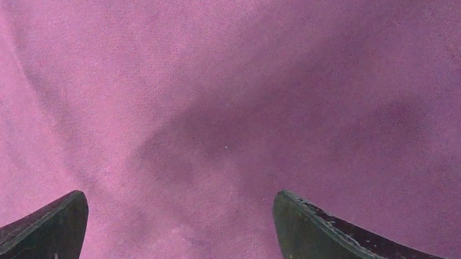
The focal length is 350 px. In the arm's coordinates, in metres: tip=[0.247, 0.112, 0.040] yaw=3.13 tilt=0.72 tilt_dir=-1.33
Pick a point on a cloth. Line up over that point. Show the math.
Cloth: at (184, 86)
Spot straight below the gripper: (195, 177)
Gap right in the picture: about -0.006 m
Gap up in the picture: about 0.047 m
Picture right, in the arm's axes = (cos(yaw), sin(yaw)) = (cos(3.13), sin(3.13)) = (-1.000, 0.012)
Picture up, in the arm's axes = (-sin(yaw), cos(yaw)) = (-0.012, -1.000)
Move = gap right * picture right + gap up * picture up = -0.006 * (-1.000, 0.012) + 0.047 * (-0.012, -1.000) = (0.005, -0.047) m
New position = tip + move = (0.247, 0.112) + (0.005, -0.047) = (0.252, 0.065) m
Distance to move = sqrt(0.005^2 + (-0.047)^2) = 0.047 m
Already lined up (within 0.02 m)? 0.047 >= 0.02, so no
